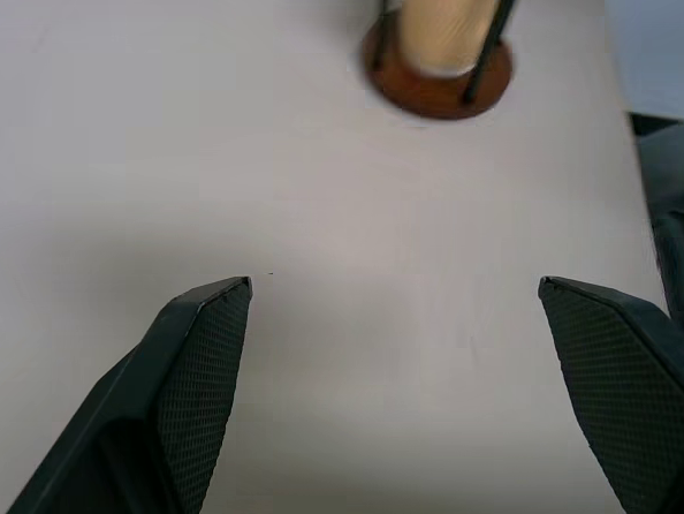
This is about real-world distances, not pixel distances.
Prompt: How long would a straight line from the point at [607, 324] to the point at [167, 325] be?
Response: approx 0.072 m

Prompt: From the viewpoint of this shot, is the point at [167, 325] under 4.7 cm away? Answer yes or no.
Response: no

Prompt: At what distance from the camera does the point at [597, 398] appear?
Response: The point at [597, 398] sits about 0.079 m away.

